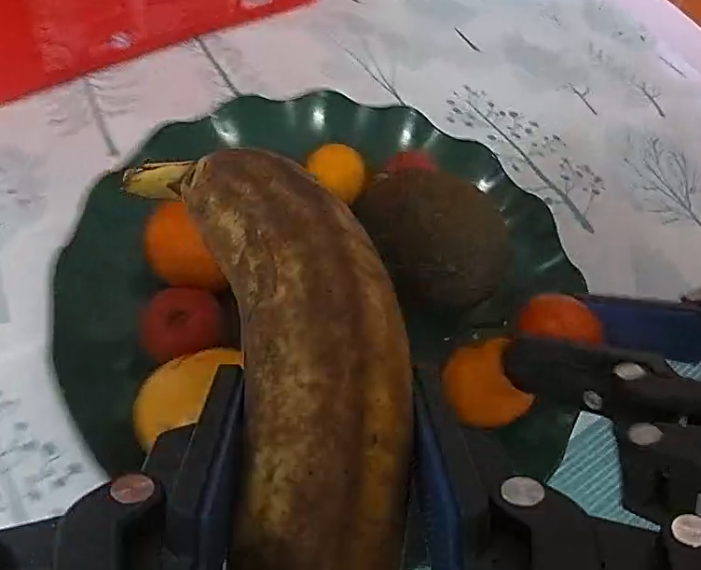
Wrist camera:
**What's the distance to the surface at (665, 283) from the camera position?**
0.305 meters

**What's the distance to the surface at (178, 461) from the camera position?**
0.092 meters

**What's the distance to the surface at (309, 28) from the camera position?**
0.379 meters

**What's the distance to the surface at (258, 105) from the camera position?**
0.294 meters

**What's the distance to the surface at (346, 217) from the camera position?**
0.132 meters

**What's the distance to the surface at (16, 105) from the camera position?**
0.306 meters

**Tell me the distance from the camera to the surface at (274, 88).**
0.341 meters

